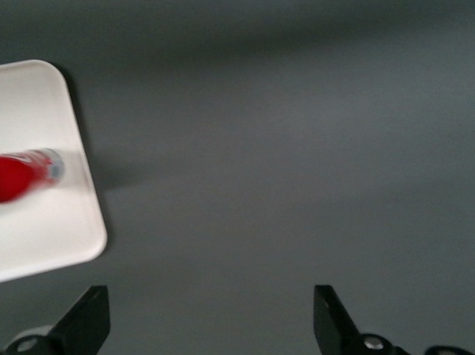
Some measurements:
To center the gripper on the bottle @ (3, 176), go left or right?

left

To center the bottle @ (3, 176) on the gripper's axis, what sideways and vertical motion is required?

left by 20.0 cm; up by 2.8 cm

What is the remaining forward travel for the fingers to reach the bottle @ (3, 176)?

approx. 16.8 cm

